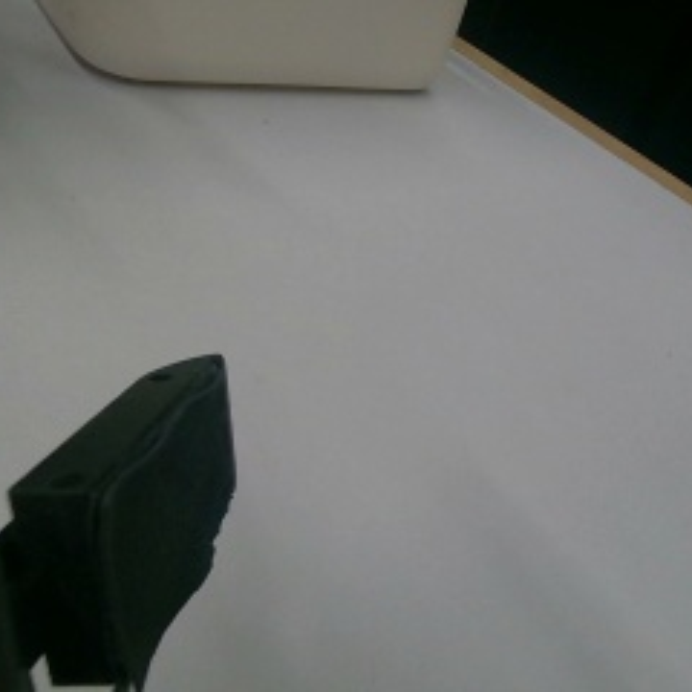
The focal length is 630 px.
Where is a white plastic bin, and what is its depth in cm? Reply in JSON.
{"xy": [361, 44], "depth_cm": 38.7}
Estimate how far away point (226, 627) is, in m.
0.146
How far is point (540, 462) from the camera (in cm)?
21.5
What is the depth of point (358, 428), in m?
0.203
